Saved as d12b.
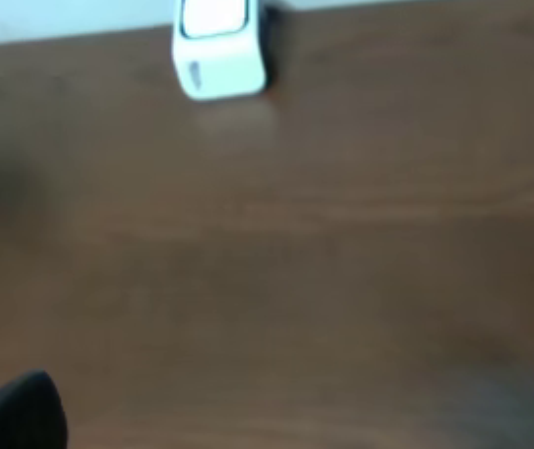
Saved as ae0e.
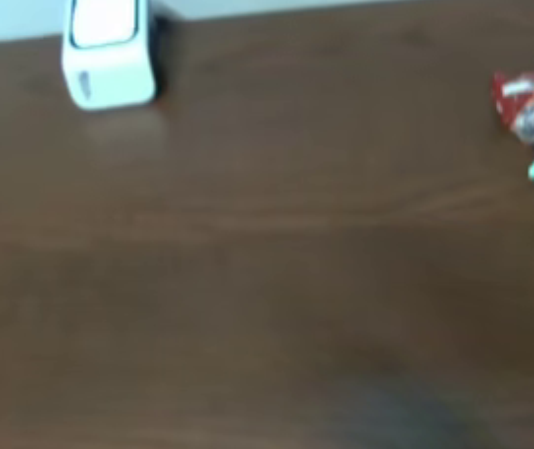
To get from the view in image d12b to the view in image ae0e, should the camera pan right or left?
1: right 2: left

1

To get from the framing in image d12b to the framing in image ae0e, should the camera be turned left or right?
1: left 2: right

2

